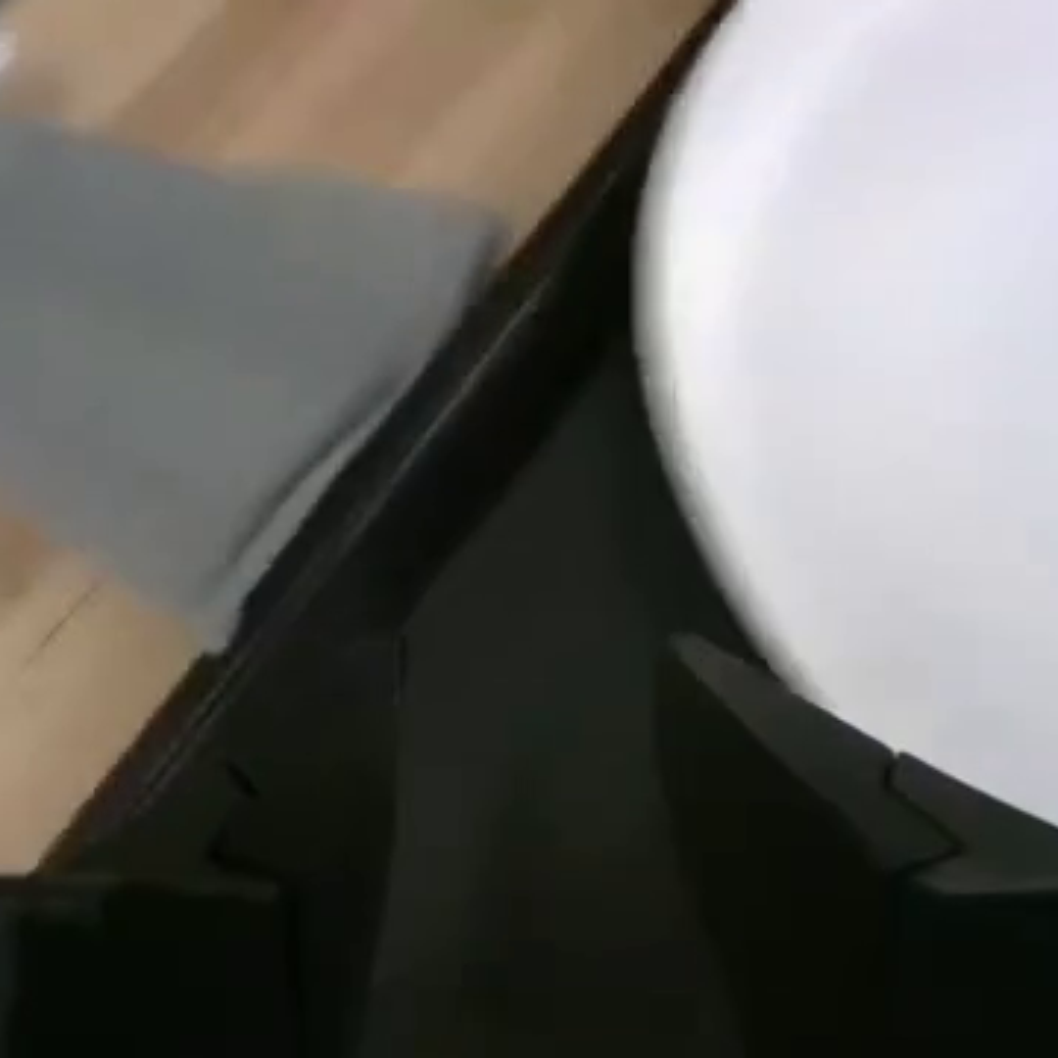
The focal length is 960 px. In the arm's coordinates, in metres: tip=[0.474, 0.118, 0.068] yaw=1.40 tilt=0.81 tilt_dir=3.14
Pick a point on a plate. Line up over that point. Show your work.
Plate: at (1050, 383)
Going straight down, the gripper lands at: (576, 791)
Offset right in the picture ≈ 0.096 m
Offset up in the picture ≈ 0.073 m
Picture right, in the arm's axes = (cos(yaw), sin(yaw)) = (cos(1.40), sin(1.40)) = (0.170, 0.985)
Picture up, in the arm's axes = (-sin(yaw), cos(yaw)) = (-0.985, 0.170)
Move = offset right × picture right + offset up × picture up = 0.096 × (0.170, 0.985) + 0.073 × (-0.985, 0.170) = (-0.056, 0.107) m
Goal = tip + move = (0.474, 0.118) + (-0.056, 0.107) = (0.418, 0.225) m
Length of the move = √((-0.056)² + 0.107²) = 0.121 m
Already lined up (within 0.02 m)? 0.121 ≥ 0.02, so no
